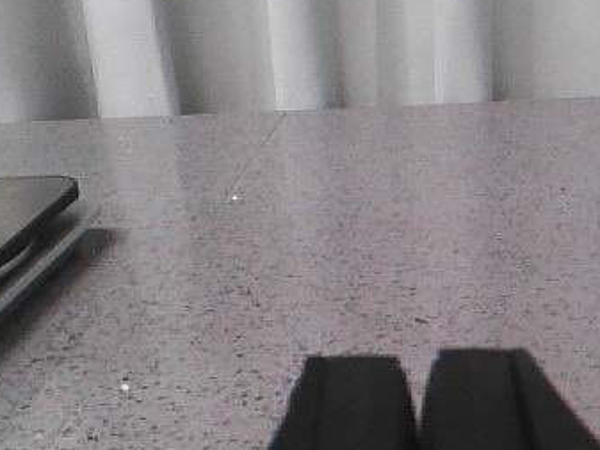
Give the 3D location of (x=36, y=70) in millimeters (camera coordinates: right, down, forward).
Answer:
(-219, -131, 762)

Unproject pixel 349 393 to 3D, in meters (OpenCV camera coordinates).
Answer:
(0.006, 0.018, 0.097)

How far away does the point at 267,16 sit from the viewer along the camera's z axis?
696mm

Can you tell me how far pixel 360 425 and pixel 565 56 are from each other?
643 millimetres

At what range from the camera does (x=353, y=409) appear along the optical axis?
0.309 ft

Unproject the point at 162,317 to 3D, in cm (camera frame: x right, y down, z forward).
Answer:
(-5.9, 4.0, 39.5)

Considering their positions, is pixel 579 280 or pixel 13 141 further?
pixel 13 141

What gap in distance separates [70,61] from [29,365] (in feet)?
1.501

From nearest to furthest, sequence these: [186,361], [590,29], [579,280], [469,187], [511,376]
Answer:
[511,376] → [186,361] → [579,280] → [469,187] → [590,29]

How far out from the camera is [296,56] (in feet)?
2.305

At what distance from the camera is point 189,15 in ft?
2.378

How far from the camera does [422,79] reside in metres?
0.705

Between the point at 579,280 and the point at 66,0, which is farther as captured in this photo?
the point at 66,0

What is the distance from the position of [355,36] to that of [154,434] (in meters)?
0.459

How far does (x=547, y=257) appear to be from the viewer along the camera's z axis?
41.3 cm

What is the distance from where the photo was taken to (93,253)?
0.470m

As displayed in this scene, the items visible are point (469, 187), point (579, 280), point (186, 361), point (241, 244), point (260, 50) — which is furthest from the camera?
point (260, 50)

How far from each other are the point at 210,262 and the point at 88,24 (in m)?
0.362

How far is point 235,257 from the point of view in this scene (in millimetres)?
448

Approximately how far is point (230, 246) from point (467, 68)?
311 mm

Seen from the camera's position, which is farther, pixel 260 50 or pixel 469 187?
pixel 260 50

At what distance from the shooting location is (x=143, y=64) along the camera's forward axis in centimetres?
72.7

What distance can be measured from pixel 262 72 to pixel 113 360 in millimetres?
412
